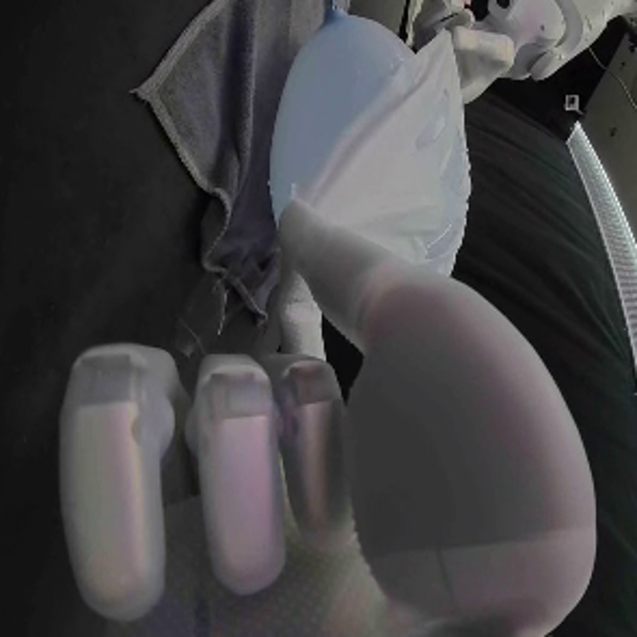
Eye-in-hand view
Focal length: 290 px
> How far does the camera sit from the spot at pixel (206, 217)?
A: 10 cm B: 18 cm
B
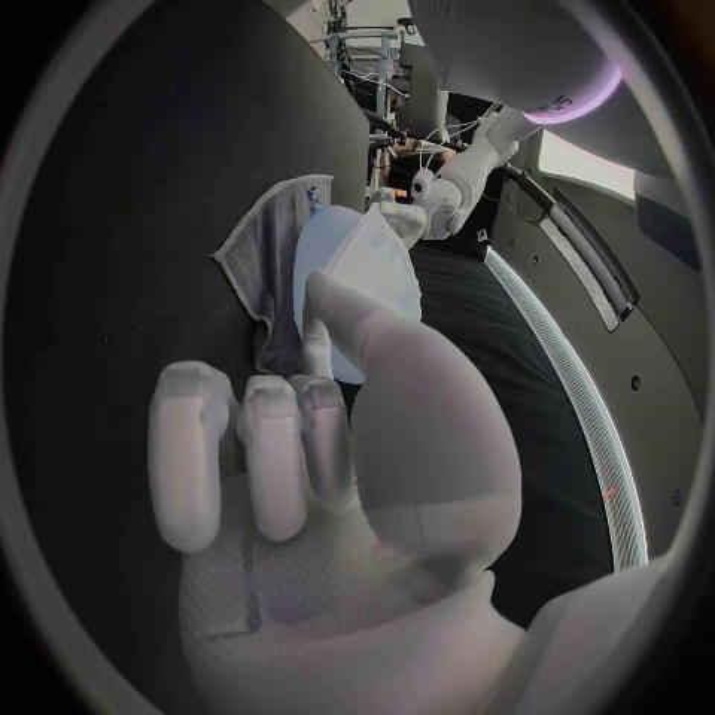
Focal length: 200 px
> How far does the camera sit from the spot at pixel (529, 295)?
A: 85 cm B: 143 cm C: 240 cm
B
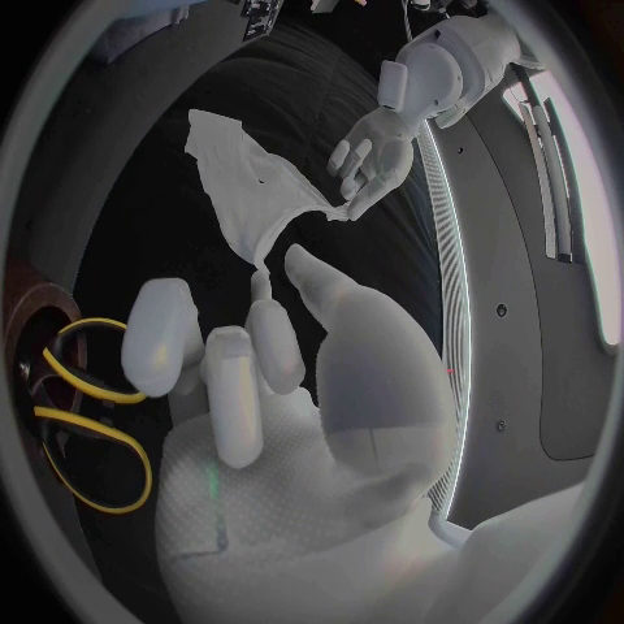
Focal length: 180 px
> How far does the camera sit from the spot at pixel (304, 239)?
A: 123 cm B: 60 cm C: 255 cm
B
